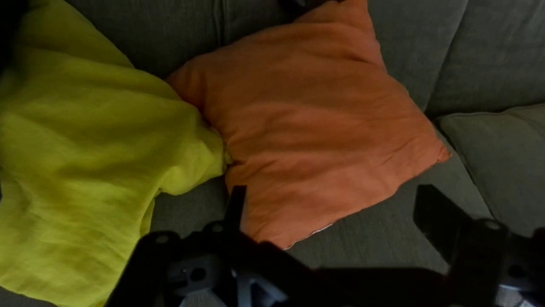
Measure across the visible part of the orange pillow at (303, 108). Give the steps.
True span ≈ 33.2 cm
Opposite edges: (265, 30), (355, 212)
Apparent span = √((355 − 265)² + (212 − 30)²) = 203 px
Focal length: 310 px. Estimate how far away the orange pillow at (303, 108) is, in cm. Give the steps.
Depth = focal length × true span ÷ apparent span = 310 × 33.2 ÷ 203 = 50.7 cm
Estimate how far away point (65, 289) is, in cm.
35.2
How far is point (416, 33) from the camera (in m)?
0.698
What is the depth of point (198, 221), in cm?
53.0
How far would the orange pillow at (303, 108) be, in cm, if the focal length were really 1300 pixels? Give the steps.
Depth = focal length × true span ÷ apparent span = 1300 × 33.2 ÷ 203 = 212.6 cm
